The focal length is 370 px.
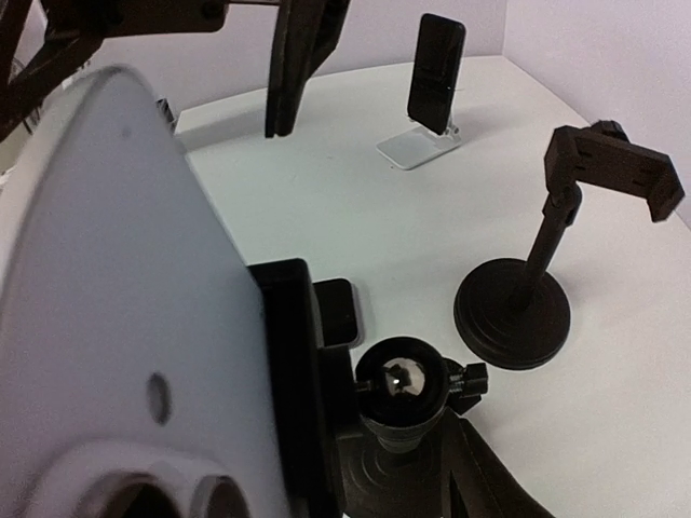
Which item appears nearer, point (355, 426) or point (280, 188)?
point (355, 426)

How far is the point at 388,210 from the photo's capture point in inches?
16.52

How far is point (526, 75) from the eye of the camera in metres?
0.63

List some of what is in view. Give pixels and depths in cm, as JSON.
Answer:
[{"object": "clamp", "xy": [297, 378], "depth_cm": 8.8}]

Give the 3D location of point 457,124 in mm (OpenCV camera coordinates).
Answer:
(181, -205, 520)

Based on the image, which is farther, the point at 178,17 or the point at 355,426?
the point at 178,17

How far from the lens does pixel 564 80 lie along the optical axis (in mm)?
552

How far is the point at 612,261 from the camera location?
0.34 meters

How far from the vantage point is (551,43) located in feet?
1.79

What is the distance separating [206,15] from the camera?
0.11 meters

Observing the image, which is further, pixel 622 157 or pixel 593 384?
pixel 593 384

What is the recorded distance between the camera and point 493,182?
0.43 meters

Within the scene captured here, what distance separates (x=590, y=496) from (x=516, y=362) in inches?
5.30

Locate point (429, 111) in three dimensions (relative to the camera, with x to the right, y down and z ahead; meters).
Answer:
(0.117, -0.190, 0.443)

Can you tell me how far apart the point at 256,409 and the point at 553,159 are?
16.1cm

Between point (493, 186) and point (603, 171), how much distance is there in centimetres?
29.0

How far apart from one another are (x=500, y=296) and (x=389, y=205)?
6.69 inches

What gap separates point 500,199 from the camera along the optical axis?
1.352ft
